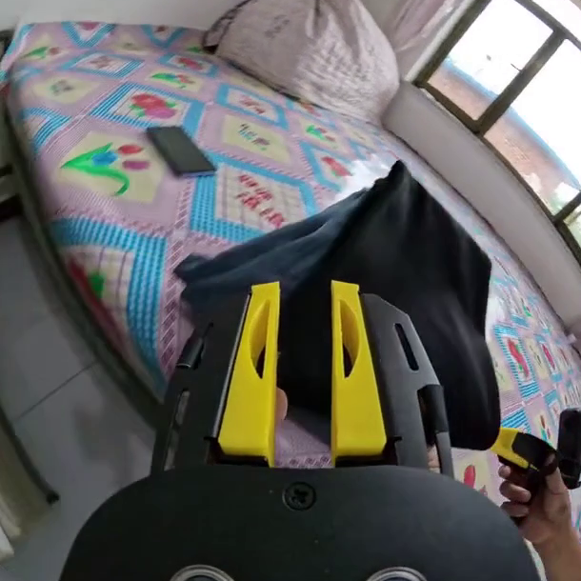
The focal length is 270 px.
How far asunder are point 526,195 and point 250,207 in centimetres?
158.2

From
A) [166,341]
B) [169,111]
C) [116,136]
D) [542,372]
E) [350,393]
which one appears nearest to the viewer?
[350,393]

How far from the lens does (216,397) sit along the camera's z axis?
74mm

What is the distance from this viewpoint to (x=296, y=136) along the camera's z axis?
0.535 metres

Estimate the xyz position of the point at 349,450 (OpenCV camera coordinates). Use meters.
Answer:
(0.015, 0.042, 0.061)

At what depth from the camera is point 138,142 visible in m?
0.294

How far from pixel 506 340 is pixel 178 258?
665mm

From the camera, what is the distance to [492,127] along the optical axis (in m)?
1.046

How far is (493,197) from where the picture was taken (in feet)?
3.835

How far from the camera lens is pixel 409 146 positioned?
1271 mm

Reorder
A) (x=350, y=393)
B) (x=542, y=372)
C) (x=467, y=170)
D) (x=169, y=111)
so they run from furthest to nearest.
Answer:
(x=467, y=170), (x=542, y=372), (x=169, y=111), (x=350, y=393)

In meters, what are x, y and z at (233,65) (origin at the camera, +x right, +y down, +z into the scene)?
(-0.200, -0.744, 0.696)

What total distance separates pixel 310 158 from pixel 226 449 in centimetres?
52.8

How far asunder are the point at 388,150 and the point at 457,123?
0.633 metres

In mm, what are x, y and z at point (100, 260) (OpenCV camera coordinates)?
(-157, -25, 190)

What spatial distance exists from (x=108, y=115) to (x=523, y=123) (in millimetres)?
1791

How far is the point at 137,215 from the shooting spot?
0.753 feet

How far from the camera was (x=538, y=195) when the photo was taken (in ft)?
3.522

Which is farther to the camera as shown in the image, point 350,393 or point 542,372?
point 542,372

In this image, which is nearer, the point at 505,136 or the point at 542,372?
the point at 542,372

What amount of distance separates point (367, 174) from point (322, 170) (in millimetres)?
181

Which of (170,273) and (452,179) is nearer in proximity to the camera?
(170,273)

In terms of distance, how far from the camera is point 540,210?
1039 mm
